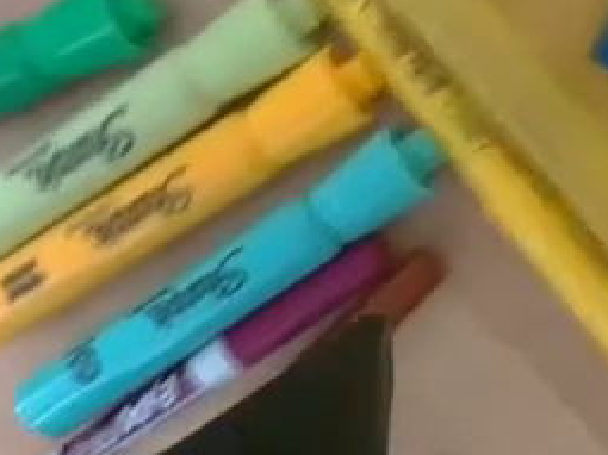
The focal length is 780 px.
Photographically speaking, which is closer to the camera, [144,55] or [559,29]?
[559,29]

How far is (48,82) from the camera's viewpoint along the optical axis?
0.193m

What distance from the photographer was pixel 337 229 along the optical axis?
0.591 ft

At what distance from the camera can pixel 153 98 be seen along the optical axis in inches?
7.19

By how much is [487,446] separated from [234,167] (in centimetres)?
9.5

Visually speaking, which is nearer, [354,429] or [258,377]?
[354,429]

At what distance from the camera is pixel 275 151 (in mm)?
179

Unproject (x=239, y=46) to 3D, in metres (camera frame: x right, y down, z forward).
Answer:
(-0.013, -0.039, 0.174)

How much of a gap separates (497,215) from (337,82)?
0.046m

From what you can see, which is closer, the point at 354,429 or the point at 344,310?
the point at 354,429

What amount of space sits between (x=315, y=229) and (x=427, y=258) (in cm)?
2.8

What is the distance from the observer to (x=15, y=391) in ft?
0.769

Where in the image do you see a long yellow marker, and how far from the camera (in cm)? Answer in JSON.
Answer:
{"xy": [473, 165], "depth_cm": 17.0}

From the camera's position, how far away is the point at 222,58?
17.6cm

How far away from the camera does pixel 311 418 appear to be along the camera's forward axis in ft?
0.246

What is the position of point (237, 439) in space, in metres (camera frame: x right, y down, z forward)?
(-0.006, 0.019, 0.072)

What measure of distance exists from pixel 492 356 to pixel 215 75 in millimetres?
94

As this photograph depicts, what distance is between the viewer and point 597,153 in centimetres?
16.9
